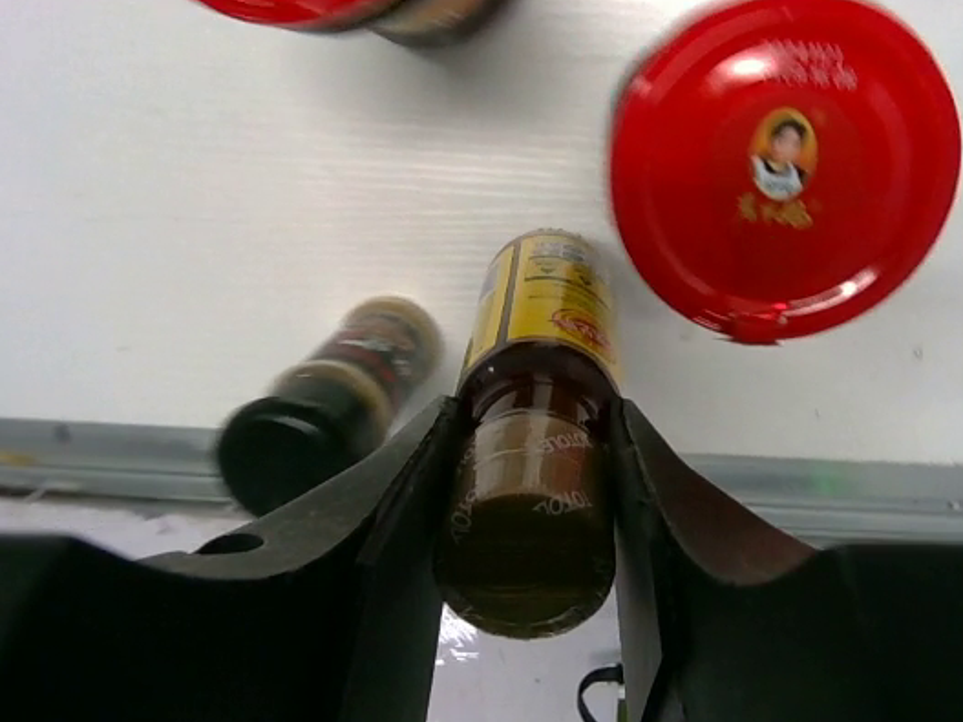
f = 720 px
Of the red-lidded jar at (783,150) and the bottle at (329,410), the more remote from the camera is the bottle.
The segment joining the red-lidded jar at (783,150) and the bottle at (329,410) has a length of 13.6 centimeters.
Side to side, the width of the red-lidded jar at (783,150) is about 6.3 centimeters.
